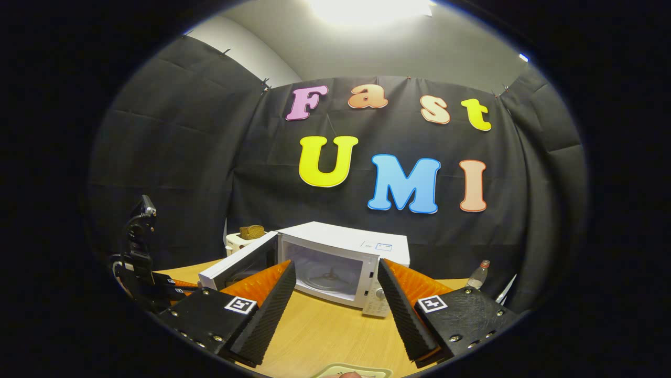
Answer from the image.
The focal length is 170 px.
**Which sits further from the lens, the spot at pixel (232, 247) or the spot at pixel (223, 297)?
(a) the spot at pixel (223, 297)
(b) the spot at pixel (232, 247)**
(b)

**Compute the depth of the spot at pixel (355, 145) in camera coordinates.
(a) 1.327 meters
(b) 0.568 meters
(c) 0.371 meters
(d) 0.868 meters**
(d)

**Is the spot at pixel (250, 102) less than 0.8 meters from the camera?
(a) Yes
(b) No**
(b)

**Depth to the spot at pixel (280, 125), please.
(a) 1.940 meters
(b) 1.018 meters
(c) 3.697 meters**
(b)

**How far away from the viewer does the spot at pixel (293, 177) sit?
(a) 0.532 meters
(b) 0.942 meters**
(b)

**What distance is there between the spot at pixel (227, 113) and the spot at pixel (232, 247)?
(a) 1.137 meters
(b) 0.229 meters
(c) 0.391 meters
(d) 0.666 meters**
(a)

**Tell me the distance from the camera to the spot at pixel (227, 113).
(a) 0.360 meters
(b) 0.590 meters
(c) 0.220 meters
(d) 0.968 meters**
(d)

